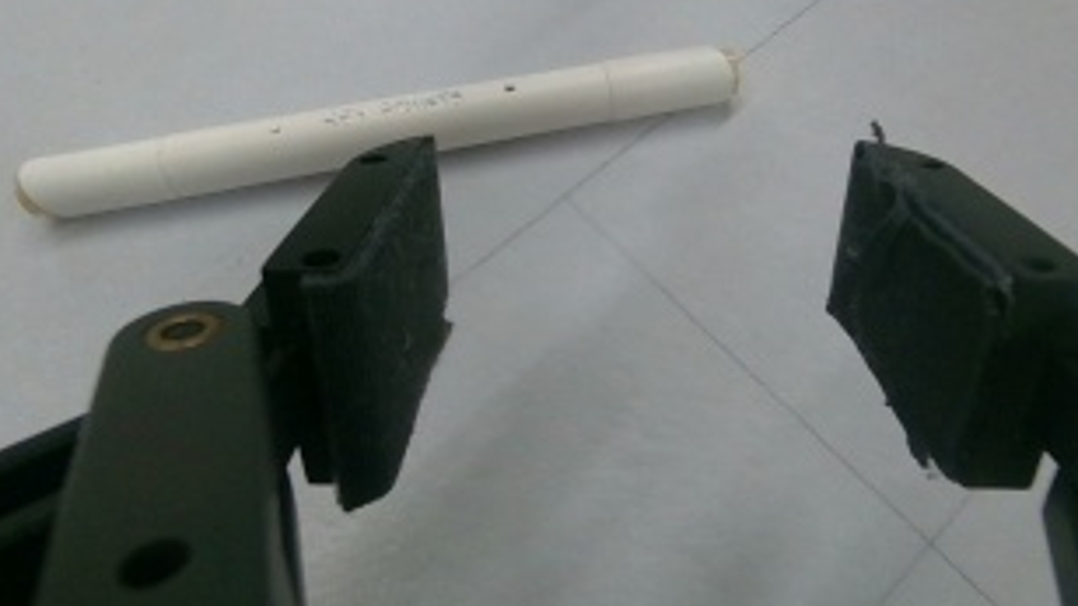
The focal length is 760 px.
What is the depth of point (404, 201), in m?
0.091
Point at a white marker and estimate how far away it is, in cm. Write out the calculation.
Pixel: (229, 155)
Opposite edges: (18, 194), (735, 68)
Span in the image = sqrt((735 - 18)^2 + (194 - 68)^2) = 728 px
Real span ≈ 14.5 cm
Depth = focal length * real span / span in the image = 760 * 14.5 / 728 = 15.1 cm
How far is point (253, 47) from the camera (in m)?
0.175
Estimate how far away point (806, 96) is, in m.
0.168
